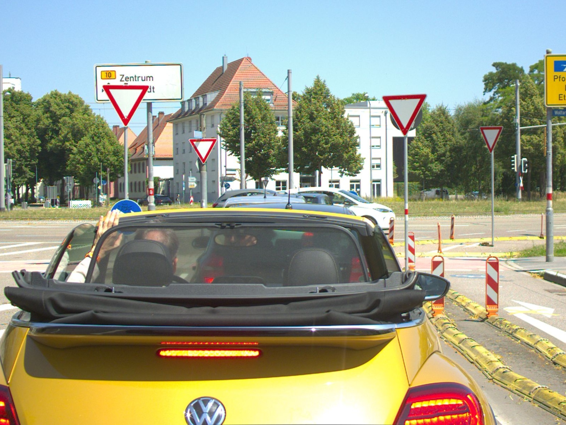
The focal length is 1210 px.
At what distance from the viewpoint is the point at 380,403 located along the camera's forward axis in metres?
3.42

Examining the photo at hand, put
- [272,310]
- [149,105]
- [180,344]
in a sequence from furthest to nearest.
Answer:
[149,105]
[272,310]
[180,344]

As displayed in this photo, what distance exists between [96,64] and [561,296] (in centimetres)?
1174

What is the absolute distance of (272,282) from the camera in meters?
4.63

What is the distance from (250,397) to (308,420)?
173 mm

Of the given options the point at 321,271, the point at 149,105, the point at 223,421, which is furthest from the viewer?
the point at 149,105

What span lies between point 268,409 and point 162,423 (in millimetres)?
291

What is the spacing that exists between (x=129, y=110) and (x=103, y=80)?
3.82 m

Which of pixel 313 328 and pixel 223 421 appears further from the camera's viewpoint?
pixel 313 328

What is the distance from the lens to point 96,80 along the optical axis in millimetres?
25263

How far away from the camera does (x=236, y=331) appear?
369 centimetres

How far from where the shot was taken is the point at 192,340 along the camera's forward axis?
11.8 ft

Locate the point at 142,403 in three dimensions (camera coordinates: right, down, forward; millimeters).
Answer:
(-390, 526, 3370)

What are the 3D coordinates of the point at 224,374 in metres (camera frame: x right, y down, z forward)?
(-0.17, 0.46, 3.49)

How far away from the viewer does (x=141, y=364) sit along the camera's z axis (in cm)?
342

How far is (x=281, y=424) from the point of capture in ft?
10.8

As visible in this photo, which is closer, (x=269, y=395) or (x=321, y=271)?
(x=269, y=395)

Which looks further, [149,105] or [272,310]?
[149,105]

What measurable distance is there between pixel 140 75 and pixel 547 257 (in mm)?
9933

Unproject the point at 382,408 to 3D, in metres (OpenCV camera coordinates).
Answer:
(0.28, 0.55, 3.43)

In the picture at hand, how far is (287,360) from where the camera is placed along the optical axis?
3.35 meters

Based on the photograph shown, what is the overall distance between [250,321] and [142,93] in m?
18.0

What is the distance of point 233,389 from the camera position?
3.42m
